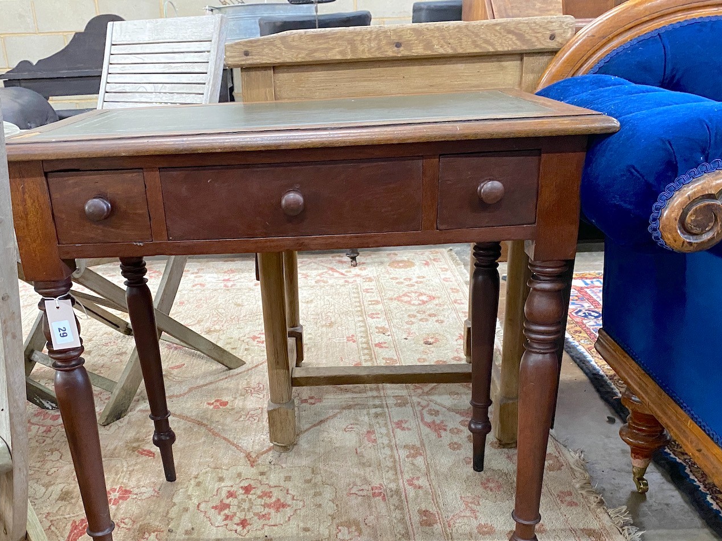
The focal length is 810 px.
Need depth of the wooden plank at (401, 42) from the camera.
171.1 cm

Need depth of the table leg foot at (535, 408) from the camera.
124.4 cm

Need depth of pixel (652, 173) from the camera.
101.7 cm

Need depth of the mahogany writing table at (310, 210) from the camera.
115.3 cm

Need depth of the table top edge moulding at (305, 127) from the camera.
112.7 cm

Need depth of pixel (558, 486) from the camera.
168.7 cm

